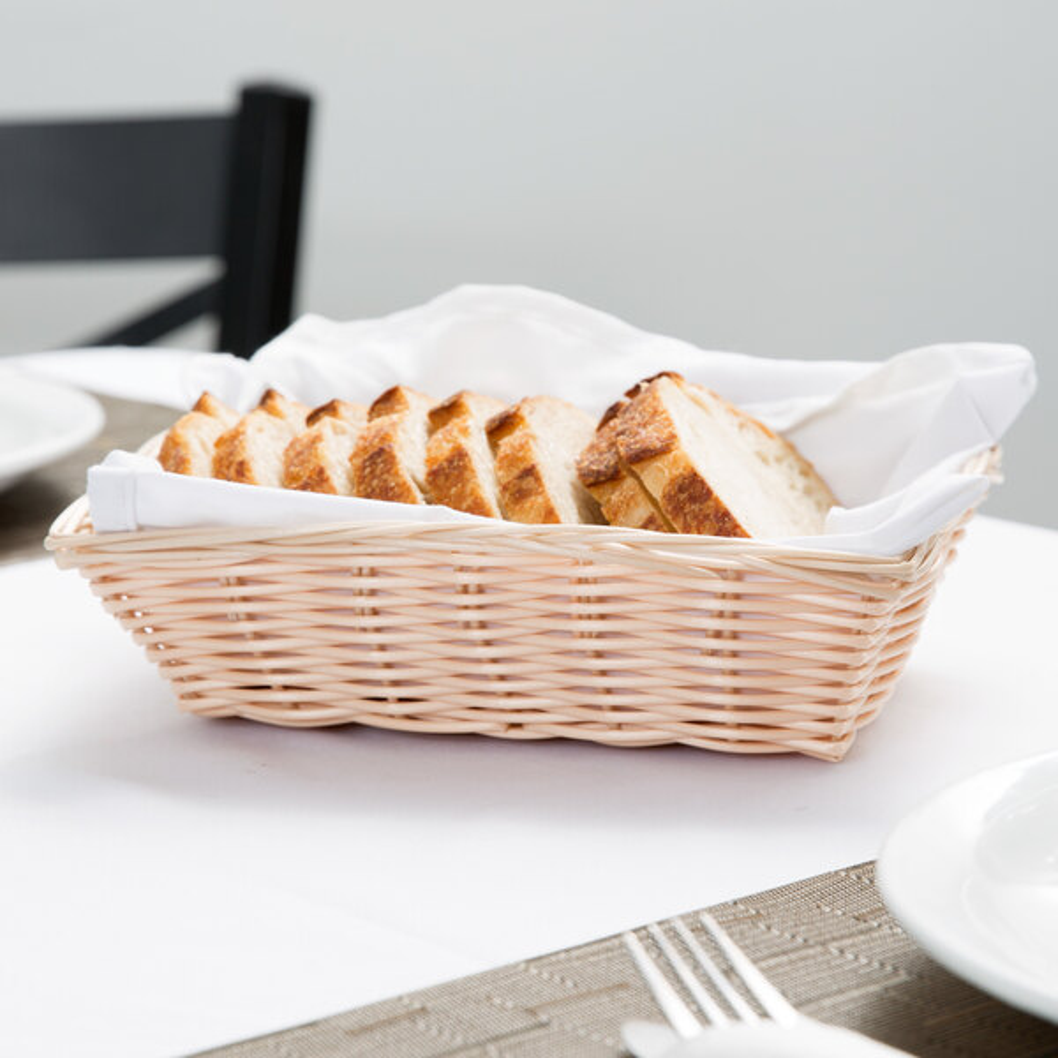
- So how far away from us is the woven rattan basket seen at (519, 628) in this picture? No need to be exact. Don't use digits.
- Five hundred sixty-two millimetres
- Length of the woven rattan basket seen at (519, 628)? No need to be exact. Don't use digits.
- Two hundred two millimetres
